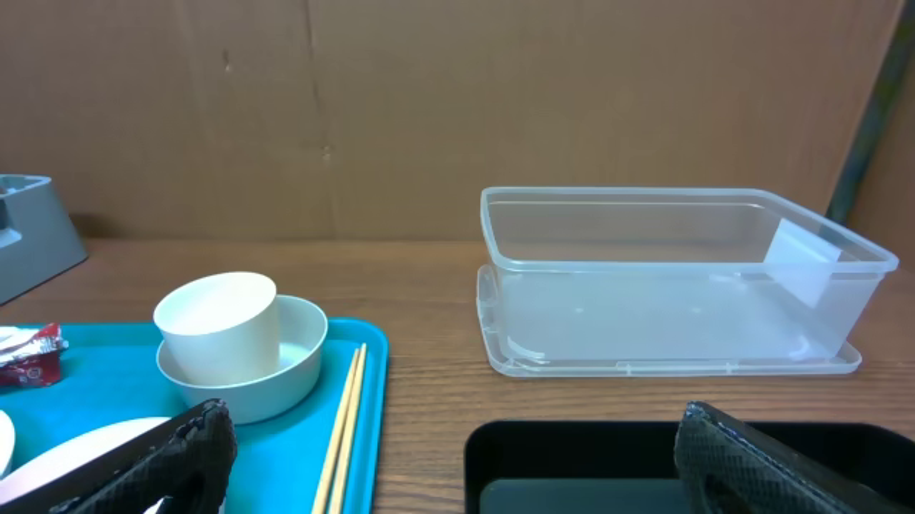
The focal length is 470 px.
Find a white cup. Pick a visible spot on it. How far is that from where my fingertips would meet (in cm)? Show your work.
Where the fingertips would meet: at (452, 425), depth ~ 9.5 cm
White cup: at (215, 316), depth ~ 31.2 cm
Forward = object depth - fingertip depth = 31.2 - 9.5 = 21.7 cm
Right of the fingertips ~ -16.1 cm
Down from the fingertips ~ 0.7 cm
Total distance = sqrt(forward**2 + right**2 + down**2) = sqrt(21.7**2 + (-16.1)**2 + 0.7**2) = 27.0 cm
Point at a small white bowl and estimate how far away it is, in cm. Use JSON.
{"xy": [265, 397], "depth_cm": 32.3}
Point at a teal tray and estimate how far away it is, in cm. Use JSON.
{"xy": [112, 390], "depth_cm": 36.5}
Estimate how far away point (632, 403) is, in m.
0.358
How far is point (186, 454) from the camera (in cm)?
7.9
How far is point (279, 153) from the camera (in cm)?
58.9
